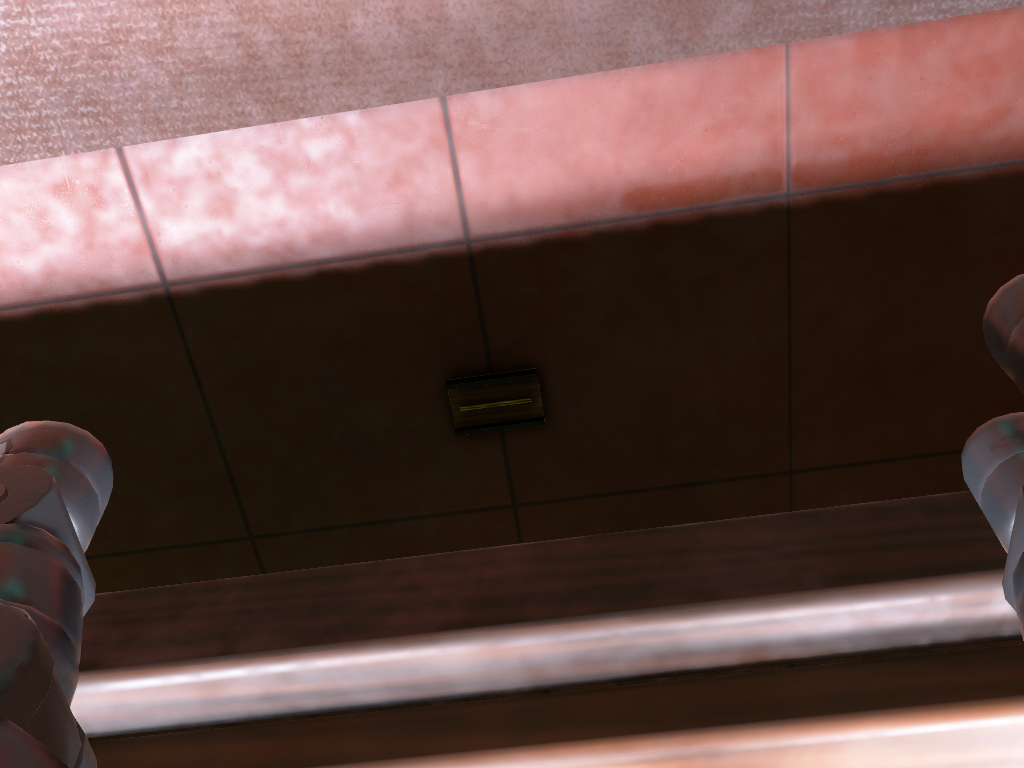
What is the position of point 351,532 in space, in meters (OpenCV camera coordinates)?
(-0.270, 0.250, 1.402)

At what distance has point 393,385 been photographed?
4.215 feet

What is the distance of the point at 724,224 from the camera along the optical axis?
3.853ft

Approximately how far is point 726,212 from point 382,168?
0.481 meters

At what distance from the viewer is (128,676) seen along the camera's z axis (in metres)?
0.483

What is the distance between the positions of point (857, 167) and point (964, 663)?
0.853 meters

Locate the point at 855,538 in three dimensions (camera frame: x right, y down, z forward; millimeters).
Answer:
(203, 91, 494)

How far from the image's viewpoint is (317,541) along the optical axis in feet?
4.627

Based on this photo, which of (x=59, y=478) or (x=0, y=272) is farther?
(x=0, y=272)

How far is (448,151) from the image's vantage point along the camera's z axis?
3.721 feet

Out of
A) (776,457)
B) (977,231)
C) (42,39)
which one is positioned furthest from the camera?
(776,457)

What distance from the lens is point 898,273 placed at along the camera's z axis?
1.203 meters

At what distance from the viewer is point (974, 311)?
122.7 centimetres

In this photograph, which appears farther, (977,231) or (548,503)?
(548,503)

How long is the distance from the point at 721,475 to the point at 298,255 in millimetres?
742

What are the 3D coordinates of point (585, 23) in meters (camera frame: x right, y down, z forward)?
(0.093, -0.455, 1.054)

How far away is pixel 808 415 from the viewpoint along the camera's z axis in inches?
51.27

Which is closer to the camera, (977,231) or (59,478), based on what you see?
(59,478)

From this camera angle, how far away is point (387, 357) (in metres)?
1.265

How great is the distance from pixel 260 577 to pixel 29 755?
0.503m

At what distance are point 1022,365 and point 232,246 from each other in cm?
119.7

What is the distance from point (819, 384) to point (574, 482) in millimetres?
410

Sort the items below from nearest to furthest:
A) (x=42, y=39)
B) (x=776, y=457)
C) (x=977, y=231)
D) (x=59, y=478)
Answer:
1. (x=59, y=478)
2. (x=42, y=39)
3. (x=977, y=231)
4. (x=776, y=457)
